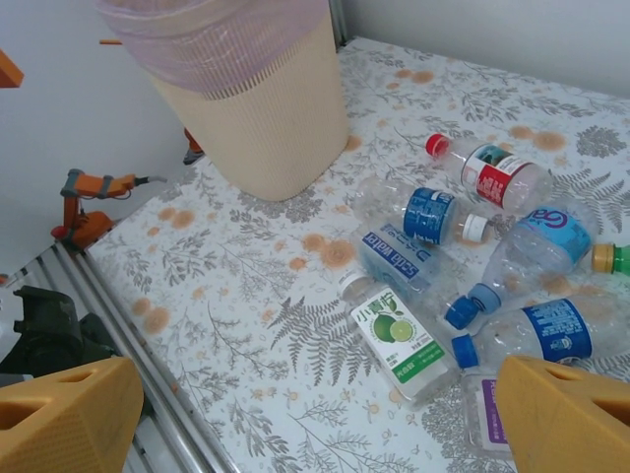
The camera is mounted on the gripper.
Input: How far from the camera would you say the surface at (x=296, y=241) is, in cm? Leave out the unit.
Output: 55.4
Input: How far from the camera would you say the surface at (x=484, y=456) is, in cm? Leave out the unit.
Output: 34.8
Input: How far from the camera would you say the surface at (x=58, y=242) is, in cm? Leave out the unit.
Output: 69.6
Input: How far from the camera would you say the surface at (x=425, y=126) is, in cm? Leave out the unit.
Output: 62.8
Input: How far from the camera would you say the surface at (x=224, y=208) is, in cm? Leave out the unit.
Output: 63.4
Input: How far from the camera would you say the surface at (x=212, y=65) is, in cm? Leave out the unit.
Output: 39.1
